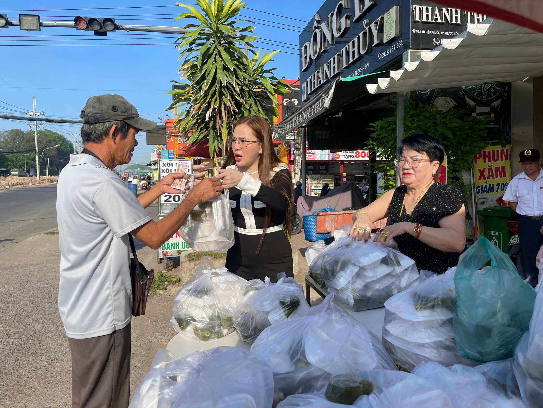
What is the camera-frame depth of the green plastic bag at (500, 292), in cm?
101.0
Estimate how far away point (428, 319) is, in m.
1.199
